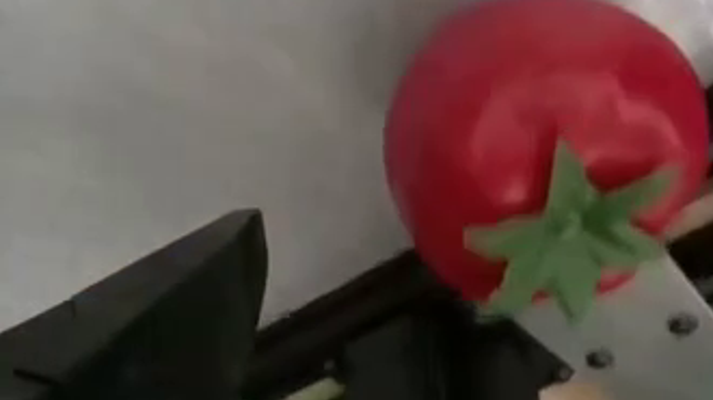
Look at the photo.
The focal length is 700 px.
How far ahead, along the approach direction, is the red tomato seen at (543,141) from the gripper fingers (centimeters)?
The red tomato seen at (543,141): 2.7 centimeters.
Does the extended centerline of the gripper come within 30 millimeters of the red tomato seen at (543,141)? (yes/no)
yes
